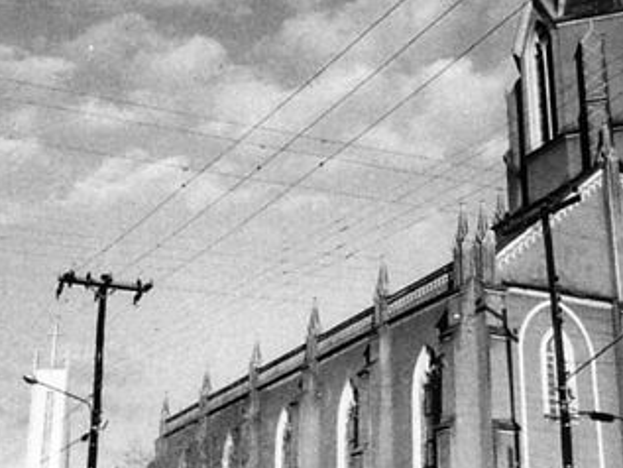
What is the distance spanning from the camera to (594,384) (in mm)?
35094

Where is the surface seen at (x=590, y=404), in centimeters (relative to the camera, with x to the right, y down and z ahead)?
(942, 573, 3478)

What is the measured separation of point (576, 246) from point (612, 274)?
1.62 meters

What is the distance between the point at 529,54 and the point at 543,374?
15366mm

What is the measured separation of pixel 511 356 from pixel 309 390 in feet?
46.6

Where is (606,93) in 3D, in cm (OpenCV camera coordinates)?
(1146, -546, 4013)

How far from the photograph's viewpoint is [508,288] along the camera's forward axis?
34812 millimetres

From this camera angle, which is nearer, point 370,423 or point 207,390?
point 370,423

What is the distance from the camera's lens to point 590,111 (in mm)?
40344

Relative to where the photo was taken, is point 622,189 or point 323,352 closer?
point 622,189

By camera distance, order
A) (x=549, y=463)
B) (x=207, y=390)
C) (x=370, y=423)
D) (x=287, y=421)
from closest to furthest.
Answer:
(x=549, y=463) < (x=370, y=423) < (x=287, y=421) < (x=207, y=390)

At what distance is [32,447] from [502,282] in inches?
1927

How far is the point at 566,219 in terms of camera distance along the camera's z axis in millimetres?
36883

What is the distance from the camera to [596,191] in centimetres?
3798

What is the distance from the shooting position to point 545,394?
34.4 metres

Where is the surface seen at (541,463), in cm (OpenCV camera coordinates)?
(746, 742, 3343)

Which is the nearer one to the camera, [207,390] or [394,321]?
[394,321]

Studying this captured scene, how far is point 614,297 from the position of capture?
3633 cm

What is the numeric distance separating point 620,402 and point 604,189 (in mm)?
7959

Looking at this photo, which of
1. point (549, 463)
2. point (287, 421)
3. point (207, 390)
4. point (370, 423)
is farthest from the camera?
point (207, 390)

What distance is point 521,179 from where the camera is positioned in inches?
1689

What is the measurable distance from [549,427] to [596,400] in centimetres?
212

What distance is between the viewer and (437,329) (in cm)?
3643
